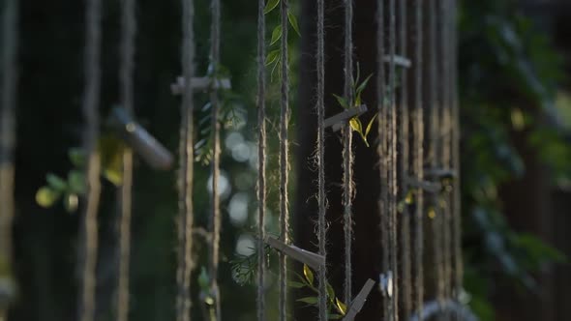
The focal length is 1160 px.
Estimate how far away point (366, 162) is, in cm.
128.1
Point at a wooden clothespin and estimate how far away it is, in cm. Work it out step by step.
Position in the image: (140, 140)
Edges: (111, 111), (169, 167)
Apparent size = √((169 - 111)² + (167 - 111)²) = 81 px
Physical size ≈ 6.6 cm
Distance from the camera = focal length × physical size / apparent size = 1160 × 6.6 / 81 = 94.5 cm
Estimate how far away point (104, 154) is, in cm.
98.0
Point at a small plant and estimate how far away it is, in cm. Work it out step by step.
Position in the image: (225, 116)
Edges: (203, 164), (228, 72)
Apparent size = √((228 - 203)² + (164 - 72)²) = 95 px
Physical size ≈ 9.7 cm
Distance from the camera = focal length × physical size / apparent size = 1160 × 9.7 / 95 = 118.4 cm
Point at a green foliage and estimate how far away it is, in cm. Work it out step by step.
Position in the image: (78, 175)
Edges: (38, 204), (124, 146)
Apparent size = √((124 - 38)² + (204 - 146)²) = 104 px
Physical size ≈ 8.8 cm
Distance from the camera = focal length × physical size / apparent size = 1160 × 8.8 / 104 = 98.2 cm
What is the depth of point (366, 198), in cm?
132.3
